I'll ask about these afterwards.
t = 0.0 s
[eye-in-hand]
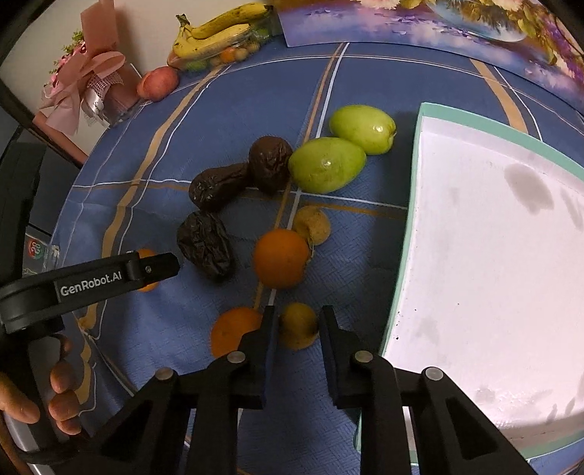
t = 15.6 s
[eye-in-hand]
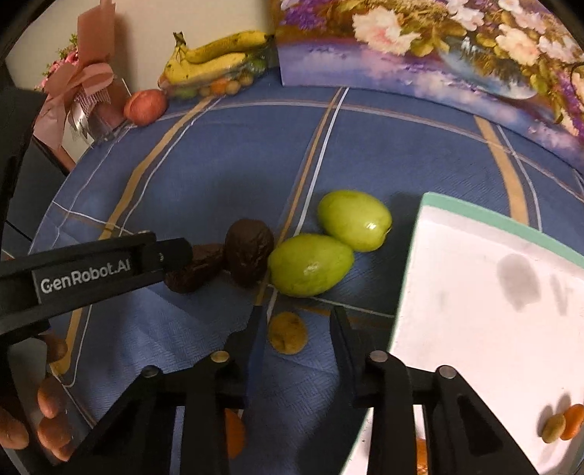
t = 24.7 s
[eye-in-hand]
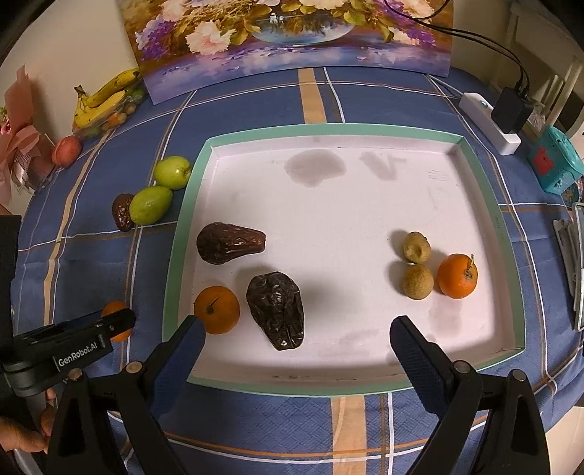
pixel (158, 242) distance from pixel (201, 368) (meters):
0.13
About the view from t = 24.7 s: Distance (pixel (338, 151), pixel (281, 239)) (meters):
0.11
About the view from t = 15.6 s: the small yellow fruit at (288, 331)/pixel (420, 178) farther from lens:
pixel (420, 178)
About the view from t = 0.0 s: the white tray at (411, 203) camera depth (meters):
0.12
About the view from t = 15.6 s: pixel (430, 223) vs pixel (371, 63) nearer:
pixel (430, 223)
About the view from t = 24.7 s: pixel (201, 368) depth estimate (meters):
0.16
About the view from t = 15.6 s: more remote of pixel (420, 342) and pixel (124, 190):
pixel (124, 190)
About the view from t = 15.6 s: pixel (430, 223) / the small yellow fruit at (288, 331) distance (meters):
0.13
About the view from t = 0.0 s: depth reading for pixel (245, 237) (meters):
0.17
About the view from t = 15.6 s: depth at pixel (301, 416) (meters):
0.11
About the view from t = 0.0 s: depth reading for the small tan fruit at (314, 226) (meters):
0.14
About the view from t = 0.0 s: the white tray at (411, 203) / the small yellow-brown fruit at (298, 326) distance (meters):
0.09
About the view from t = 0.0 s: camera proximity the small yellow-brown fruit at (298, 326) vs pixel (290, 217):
small yellow-brown fruit at (298, 326)
